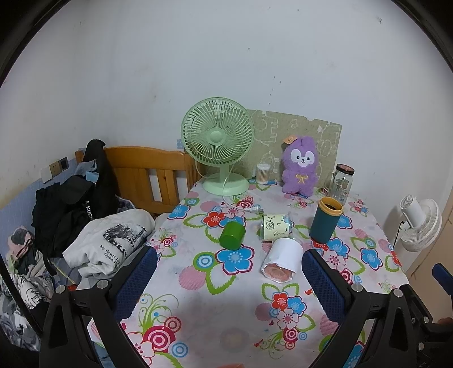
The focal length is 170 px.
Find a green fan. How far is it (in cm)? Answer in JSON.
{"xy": [217, 129], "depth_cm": 46.0}
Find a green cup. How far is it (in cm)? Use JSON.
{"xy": [329, 211], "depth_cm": 35.0}
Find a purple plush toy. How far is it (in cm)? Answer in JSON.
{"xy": [299, 157], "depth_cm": 57.9}
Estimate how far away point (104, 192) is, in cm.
73.9
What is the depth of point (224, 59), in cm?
51.7
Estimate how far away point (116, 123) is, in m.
0.729
